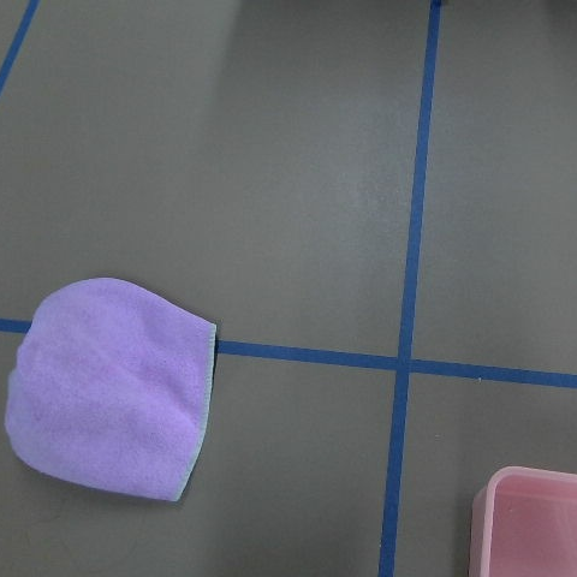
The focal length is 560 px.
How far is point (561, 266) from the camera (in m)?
0.44
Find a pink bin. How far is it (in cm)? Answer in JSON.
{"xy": [543, 523], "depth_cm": 37.4}
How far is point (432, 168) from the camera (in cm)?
47.5
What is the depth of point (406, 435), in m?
0.40
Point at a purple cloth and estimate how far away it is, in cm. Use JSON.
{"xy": [111, 378], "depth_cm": 38.6}
